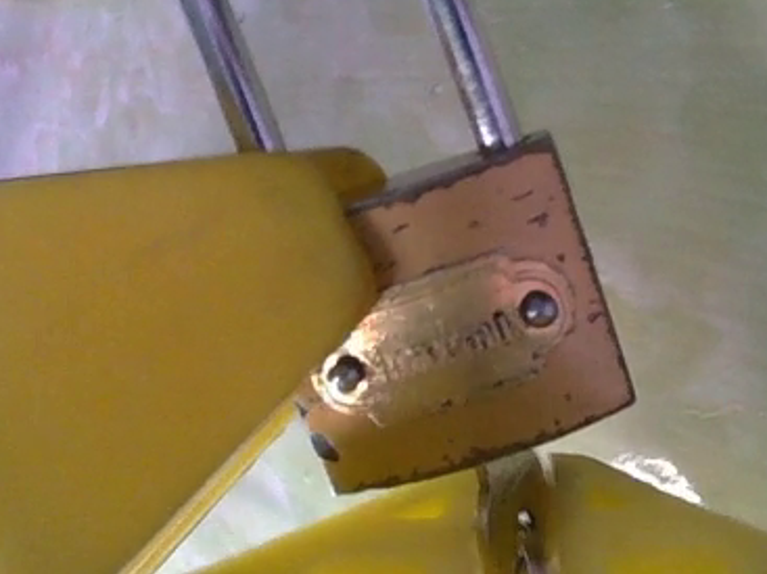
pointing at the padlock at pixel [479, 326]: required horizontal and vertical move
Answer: left by 0 centimetres / up by 3 centimetres
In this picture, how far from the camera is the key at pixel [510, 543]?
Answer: approximately 9 centimetres
